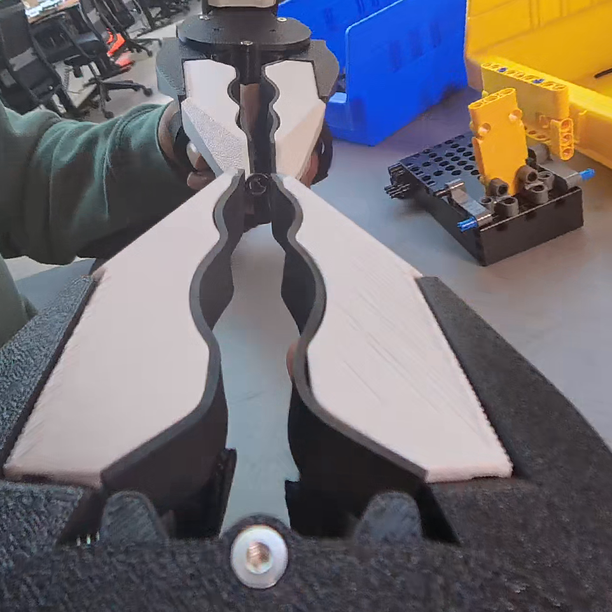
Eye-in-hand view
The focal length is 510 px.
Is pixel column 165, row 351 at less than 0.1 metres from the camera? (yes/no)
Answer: Yes.
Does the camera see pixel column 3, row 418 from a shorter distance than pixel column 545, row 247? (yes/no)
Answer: Yes.
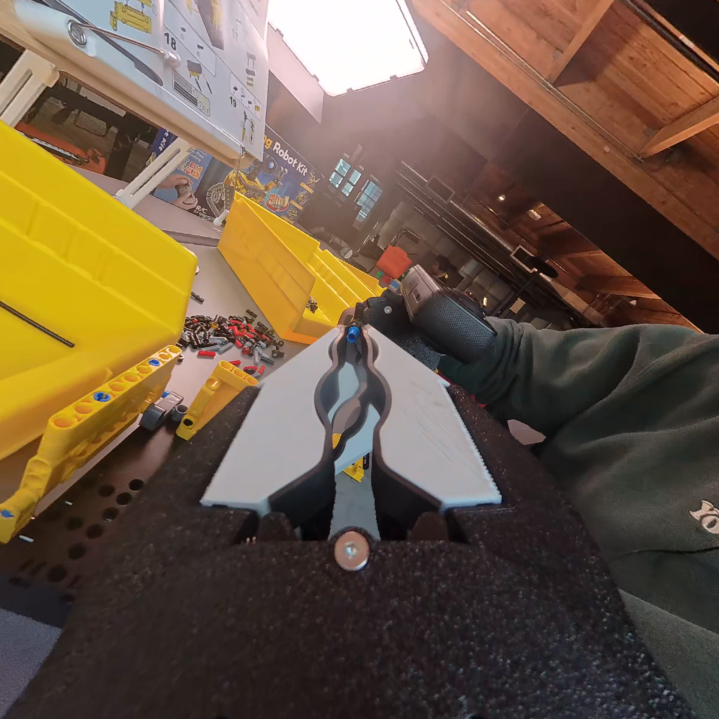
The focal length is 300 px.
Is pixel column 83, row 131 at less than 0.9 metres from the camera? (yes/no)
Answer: No.
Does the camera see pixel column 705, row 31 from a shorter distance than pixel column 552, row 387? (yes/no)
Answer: No.
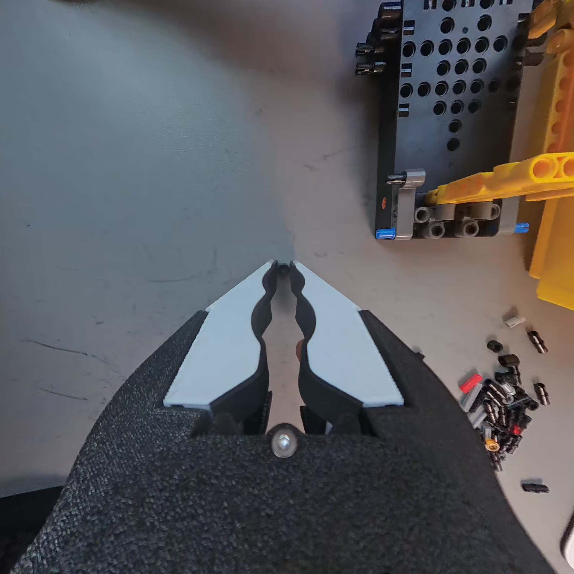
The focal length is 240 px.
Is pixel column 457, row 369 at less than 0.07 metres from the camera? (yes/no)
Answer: No.
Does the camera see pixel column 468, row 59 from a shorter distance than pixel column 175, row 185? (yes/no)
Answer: Yes.
